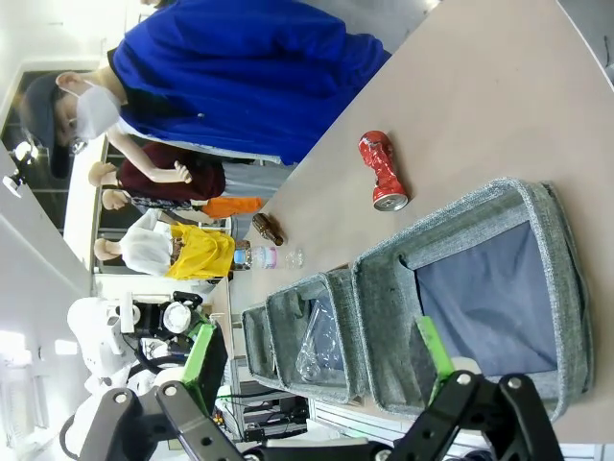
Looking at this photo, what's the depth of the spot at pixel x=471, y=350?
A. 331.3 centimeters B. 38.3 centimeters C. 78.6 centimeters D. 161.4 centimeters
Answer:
B. 38.3 centimeters
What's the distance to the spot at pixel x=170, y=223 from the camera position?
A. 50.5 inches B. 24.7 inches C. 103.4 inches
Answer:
C. 103.4 inches
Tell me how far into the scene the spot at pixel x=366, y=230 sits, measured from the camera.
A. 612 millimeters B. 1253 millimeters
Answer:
A. 612 millimeters
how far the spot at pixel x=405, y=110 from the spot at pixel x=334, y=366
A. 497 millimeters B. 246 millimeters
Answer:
A. 497 millimeters
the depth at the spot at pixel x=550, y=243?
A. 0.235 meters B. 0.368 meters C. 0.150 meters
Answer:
A. 0.235 meters
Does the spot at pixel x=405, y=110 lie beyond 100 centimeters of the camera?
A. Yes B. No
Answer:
B. No
